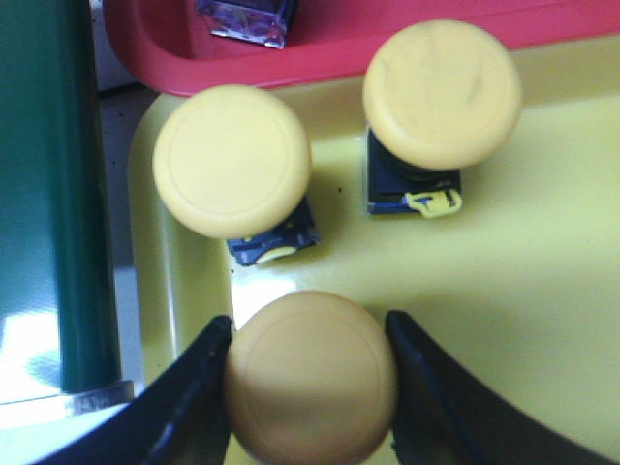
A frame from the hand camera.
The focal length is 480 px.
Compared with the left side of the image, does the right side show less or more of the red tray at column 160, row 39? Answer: less
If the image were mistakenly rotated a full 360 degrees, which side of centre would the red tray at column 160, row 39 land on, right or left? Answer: left
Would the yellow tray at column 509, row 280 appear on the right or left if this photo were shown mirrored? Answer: left
